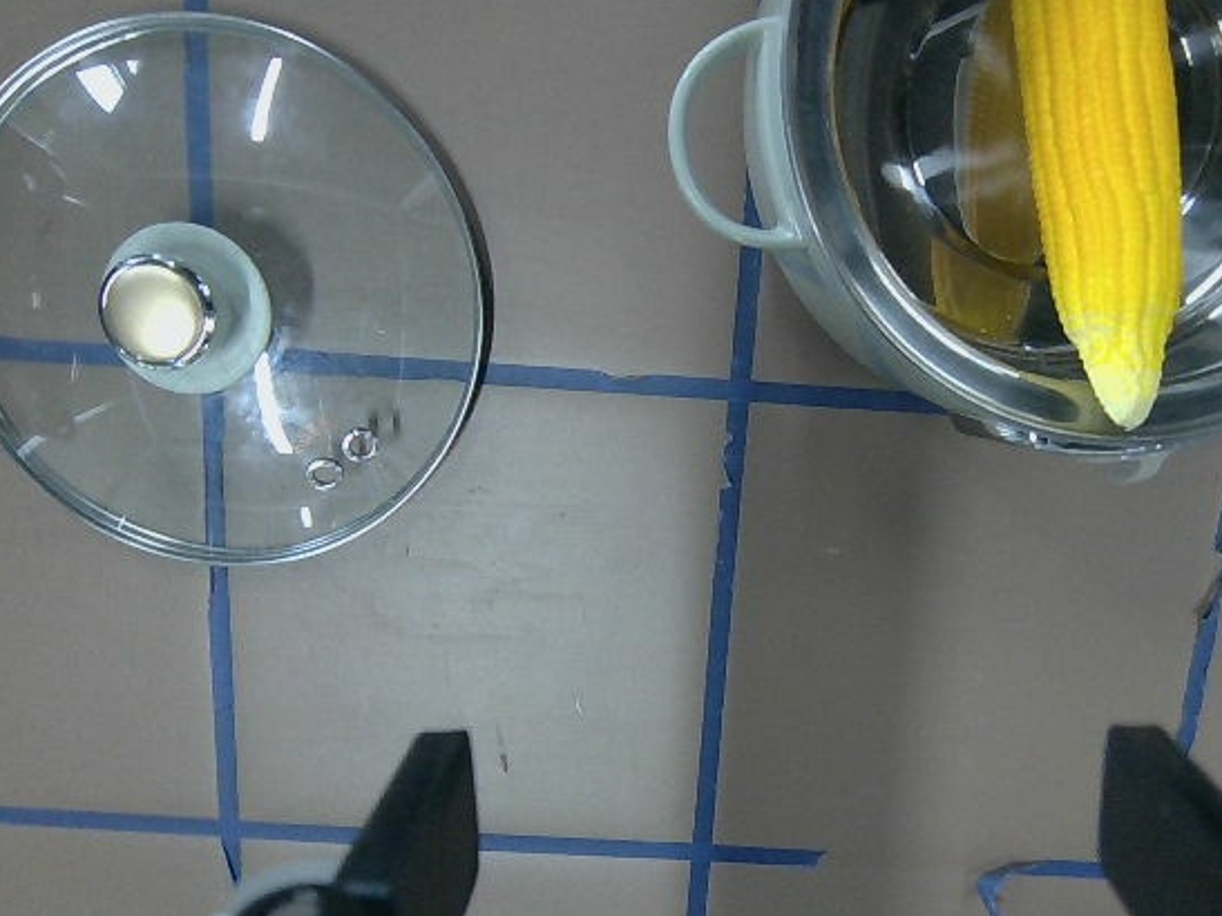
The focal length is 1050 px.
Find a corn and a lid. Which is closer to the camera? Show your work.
Corn: pixel (1093, 150), depth ≈ 34.6 cm
Lid: pixel (226, 284), depth ≈ 42.1 cm
Comparison: 34.6 < 42.1
Answer: corn
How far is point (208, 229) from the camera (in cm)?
42.2
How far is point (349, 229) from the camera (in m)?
0.454
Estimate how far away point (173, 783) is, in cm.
51.3
